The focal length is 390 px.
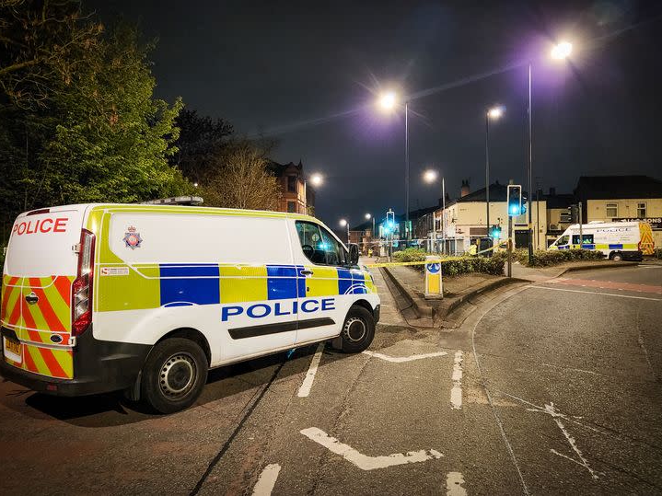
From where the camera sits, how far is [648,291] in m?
12.9

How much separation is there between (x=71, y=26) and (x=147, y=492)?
342 inches

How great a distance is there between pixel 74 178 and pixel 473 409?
11141mm

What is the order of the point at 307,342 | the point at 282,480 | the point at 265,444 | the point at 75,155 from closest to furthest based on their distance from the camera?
the point at 282,480 < the point at 265,444 < the point at 307,342 < the point at 75,155

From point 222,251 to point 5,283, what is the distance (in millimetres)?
2201

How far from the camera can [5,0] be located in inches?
248

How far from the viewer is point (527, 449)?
3.16m

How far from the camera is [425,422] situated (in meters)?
3.63

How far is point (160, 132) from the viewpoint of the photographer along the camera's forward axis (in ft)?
42.4

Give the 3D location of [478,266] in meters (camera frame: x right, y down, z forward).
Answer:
(6.35, 0.80, 16.88)

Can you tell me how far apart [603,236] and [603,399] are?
31.2 meters

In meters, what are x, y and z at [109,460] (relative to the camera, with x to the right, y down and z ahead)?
(-1.74, 1.67, 2.98)

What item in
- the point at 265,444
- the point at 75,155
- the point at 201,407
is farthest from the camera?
the point at 75,155

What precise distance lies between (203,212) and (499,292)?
37.1 ft

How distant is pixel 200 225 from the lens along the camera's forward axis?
422cm

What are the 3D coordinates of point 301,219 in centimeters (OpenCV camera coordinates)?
(-43, -41, 550)

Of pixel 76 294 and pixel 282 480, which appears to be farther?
pixel 76 294

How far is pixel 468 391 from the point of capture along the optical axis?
14.5ft

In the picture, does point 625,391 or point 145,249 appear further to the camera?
point 625,391

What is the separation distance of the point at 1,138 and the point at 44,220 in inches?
330

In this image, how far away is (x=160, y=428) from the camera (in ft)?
11.5

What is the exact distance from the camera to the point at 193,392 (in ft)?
13.0

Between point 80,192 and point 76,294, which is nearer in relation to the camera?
point 76,294
